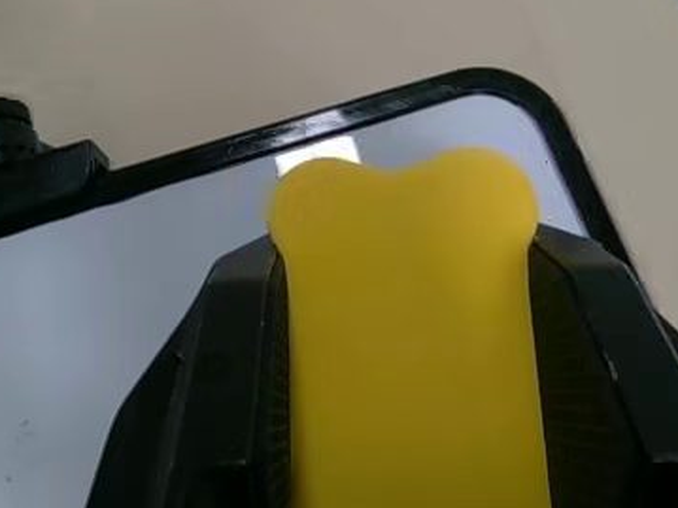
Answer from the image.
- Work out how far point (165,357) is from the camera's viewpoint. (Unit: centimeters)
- Roughly 7.4 cm.
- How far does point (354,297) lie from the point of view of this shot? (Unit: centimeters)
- Somewhere near 8.9 cm.
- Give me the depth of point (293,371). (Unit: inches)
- Somewhere near 3.4 in.
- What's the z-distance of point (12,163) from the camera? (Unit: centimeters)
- Depth: 12.3 cm.
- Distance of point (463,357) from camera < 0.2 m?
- yes
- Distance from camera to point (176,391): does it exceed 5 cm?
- yes
